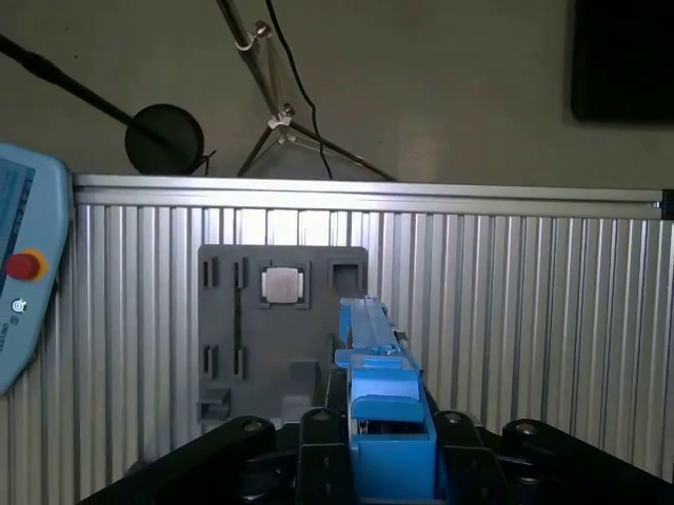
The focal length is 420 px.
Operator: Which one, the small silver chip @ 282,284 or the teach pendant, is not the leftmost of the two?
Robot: the small silver chip
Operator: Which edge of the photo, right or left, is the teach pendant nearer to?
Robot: left
